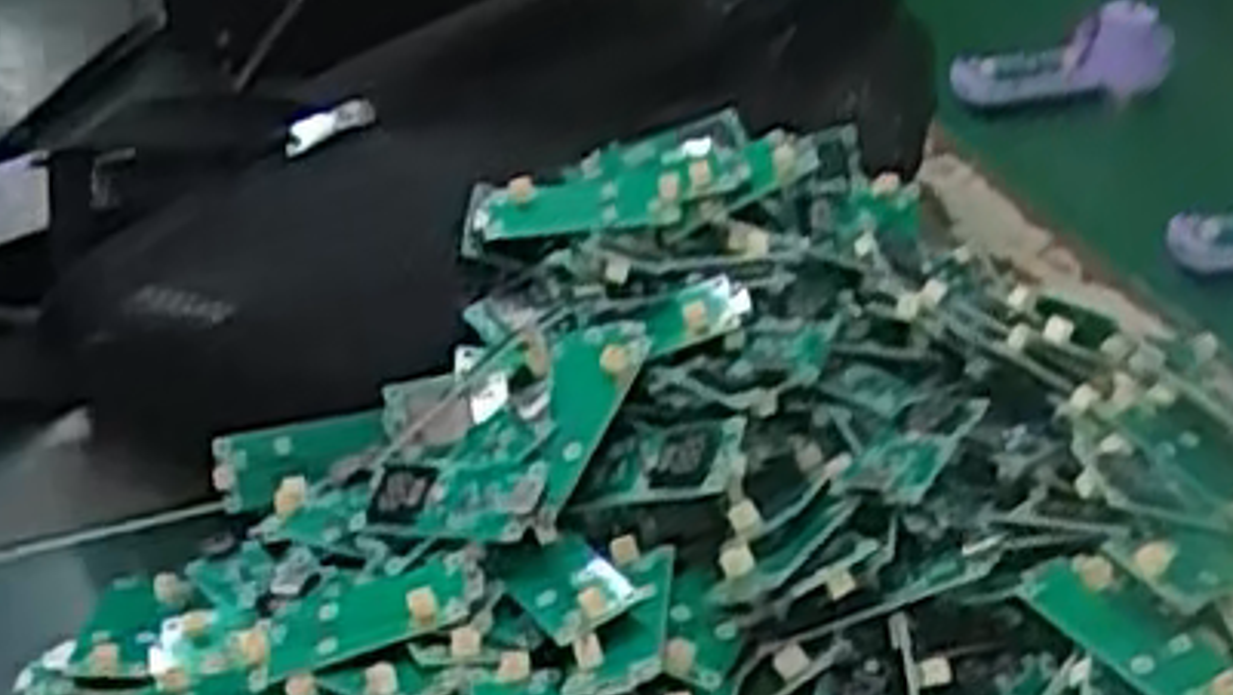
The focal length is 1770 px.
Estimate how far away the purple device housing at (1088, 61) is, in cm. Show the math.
Opposite edges: (965, 105), (1171, 28)
Physical span ≈ 8.8 cm
Span in the image = √((1171 - 965)² + (105 - 28)²) = 220 px
Depth = focal length × physical span / span in the image = 1770 × 8.8 / 220 = 70.8 cm
